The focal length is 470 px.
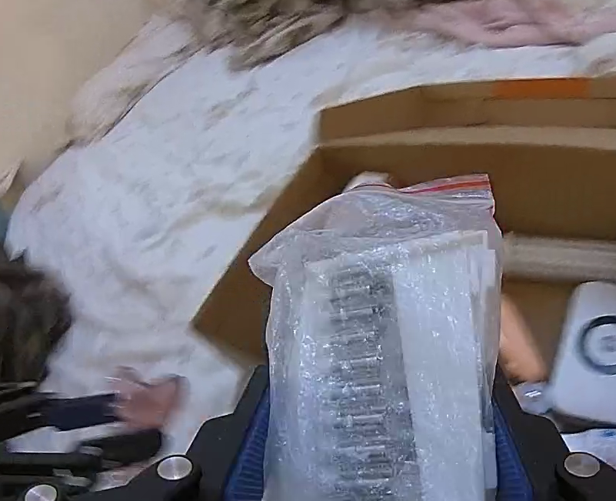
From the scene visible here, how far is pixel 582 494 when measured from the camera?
6.4 centimetres

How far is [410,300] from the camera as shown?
0.11 m

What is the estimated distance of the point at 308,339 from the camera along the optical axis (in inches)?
4.69

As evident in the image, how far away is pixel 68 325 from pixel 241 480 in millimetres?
450

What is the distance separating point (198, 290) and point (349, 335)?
339mm

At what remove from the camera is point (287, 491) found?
102mm

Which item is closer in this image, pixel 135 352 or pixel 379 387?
pixel 379 387

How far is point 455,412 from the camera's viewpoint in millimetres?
97

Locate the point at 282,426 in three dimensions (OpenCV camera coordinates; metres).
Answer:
(-0.007, 0.042, 0.109)

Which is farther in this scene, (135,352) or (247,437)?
(135,352)

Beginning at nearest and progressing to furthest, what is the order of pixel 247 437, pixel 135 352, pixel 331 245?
pixel 247 437, pixel 331 245, pixel 135 352

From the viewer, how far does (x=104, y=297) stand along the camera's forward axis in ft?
1.54

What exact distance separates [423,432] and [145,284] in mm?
412

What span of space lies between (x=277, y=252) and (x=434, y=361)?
0.191 feet

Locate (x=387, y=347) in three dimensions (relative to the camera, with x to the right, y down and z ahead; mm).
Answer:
(19, 23, 110)

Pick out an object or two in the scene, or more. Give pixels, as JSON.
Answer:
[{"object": "cardboard box", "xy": [526, 169]}]

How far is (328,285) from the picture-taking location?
0.13 metres

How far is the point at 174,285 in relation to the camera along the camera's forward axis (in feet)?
1.47
